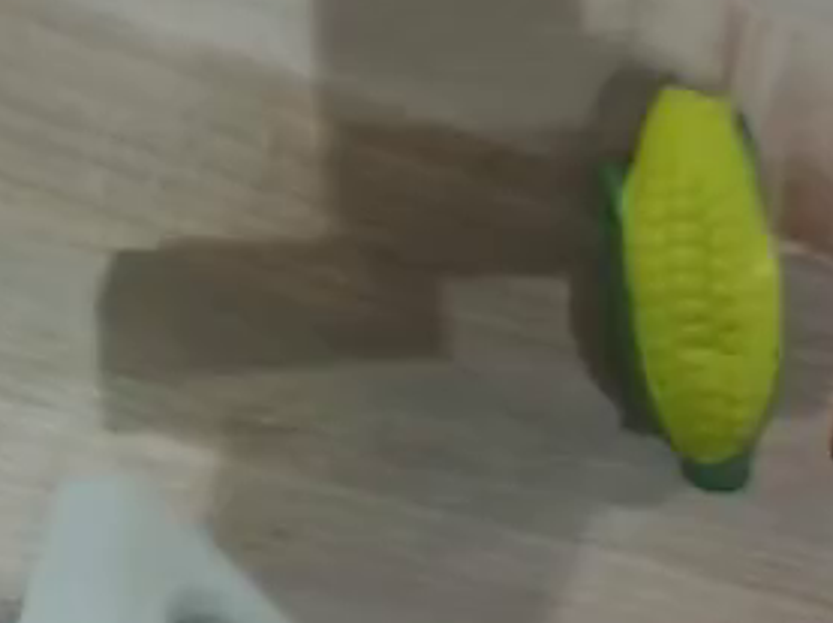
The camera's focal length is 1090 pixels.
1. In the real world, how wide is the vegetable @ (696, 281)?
1.3 inches.
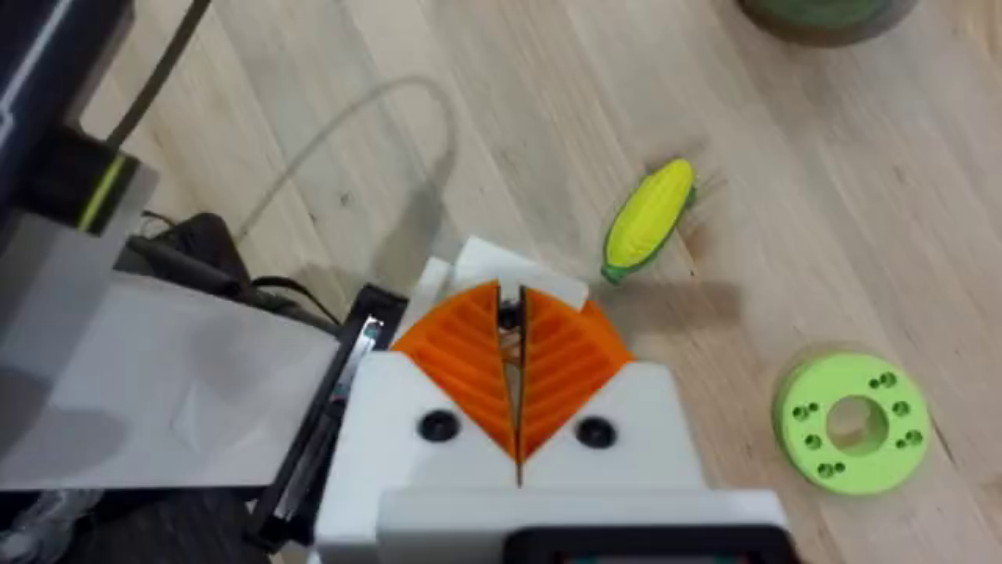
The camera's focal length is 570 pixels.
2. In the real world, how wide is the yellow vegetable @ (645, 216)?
1.5 inches.
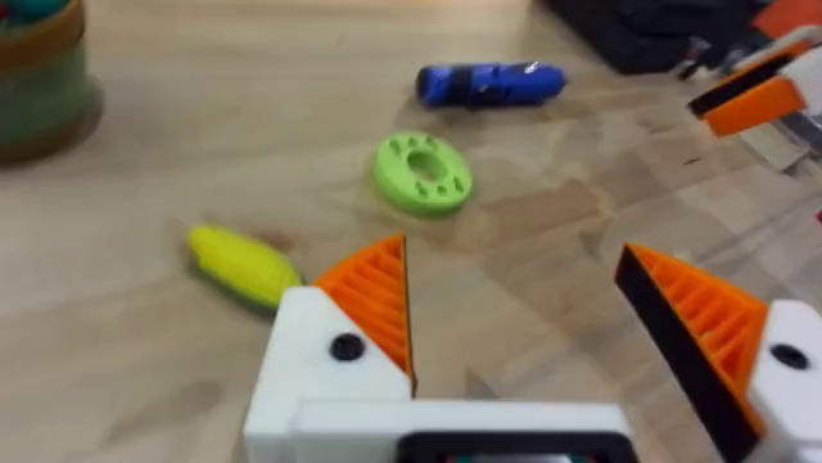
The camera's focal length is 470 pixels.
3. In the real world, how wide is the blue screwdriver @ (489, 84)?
1.9 inches.
